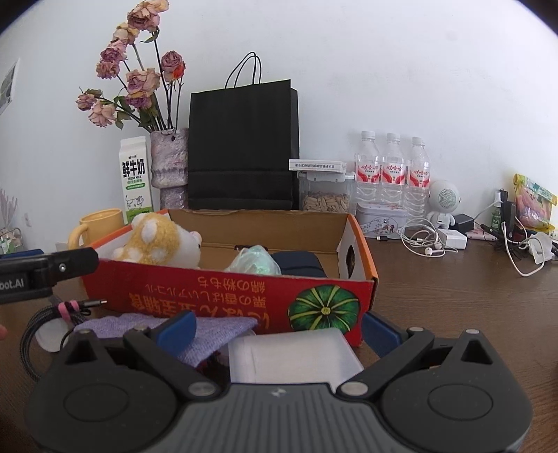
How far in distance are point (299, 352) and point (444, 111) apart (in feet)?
2.215

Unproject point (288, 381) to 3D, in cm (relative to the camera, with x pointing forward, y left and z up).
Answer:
(13.2, -0.5, -7.2)

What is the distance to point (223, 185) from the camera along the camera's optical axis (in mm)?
576

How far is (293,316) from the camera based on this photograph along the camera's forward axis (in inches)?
8.49

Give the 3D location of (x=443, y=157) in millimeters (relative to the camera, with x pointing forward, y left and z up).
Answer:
(534, -419, 241)

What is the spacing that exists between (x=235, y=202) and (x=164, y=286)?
38.3 cm

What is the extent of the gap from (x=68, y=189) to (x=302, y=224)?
3.529ft

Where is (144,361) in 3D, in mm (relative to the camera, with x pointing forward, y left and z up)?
(67, 42, -34)

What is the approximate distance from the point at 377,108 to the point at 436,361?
63.0 centimetres

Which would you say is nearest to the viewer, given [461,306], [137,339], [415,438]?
[415,438]

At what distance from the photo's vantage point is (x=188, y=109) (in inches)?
24.54

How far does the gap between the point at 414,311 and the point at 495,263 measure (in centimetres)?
29.4

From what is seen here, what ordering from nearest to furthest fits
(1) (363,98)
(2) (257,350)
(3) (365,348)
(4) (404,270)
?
1. (2) (257,350)
2. (3) (365,348)
3. (4) (404,270)
4. (1) (363,98)

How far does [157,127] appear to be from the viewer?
554 millimetres

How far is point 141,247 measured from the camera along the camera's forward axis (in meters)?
0.270

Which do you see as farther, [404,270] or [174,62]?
[174,62]

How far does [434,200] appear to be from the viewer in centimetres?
53.2

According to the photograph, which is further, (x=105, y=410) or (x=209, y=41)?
(x=209, y=41)

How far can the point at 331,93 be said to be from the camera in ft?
1.791

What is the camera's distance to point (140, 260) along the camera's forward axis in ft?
0.885

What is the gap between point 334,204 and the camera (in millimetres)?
527

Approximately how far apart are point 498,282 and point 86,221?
0.731 m

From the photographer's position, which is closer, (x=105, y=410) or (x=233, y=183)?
(x=105, y=410)
